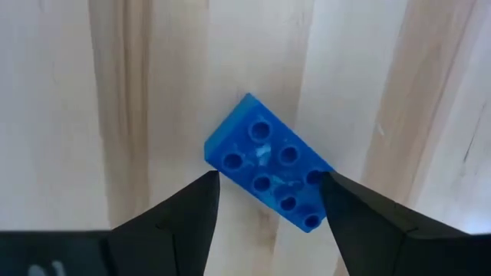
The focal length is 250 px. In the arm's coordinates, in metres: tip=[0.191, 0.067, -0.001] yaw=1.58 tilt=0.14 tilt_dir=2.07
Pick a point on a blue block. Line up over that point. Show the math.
Blue block: at (270, 182)
Spot straight below the gripper: (271, 181)
Offset right in the picture ≈ -0.001 m
Offset up in the picture ≈ 0.001 m
Picture right, in the arm's axes = (cos(yaw), sin(yaw)) = (cos(1.58), sin(1.58)) = (-0.009, 1.000)
Picture up, in the arm's axes = (-sin(yaw), cos(yaw)) = (-1.000, -0.009)
Move = offset right × picture right + offset up × picture up = -0.001 × (-0.009, 1.000) + 0.001 × (-1.000, -0.009) = (-0.001, -0.001) m
Goal = tip + move = (0.191, 0.067) + (-0.001, -0.001) = (0.190, 0.066) m
Length of the move = √((-0.001)² + (-0.001)²) = 0.001 m
Lined up already (within 0.02 m)? 0.001 < 0.02, so yes
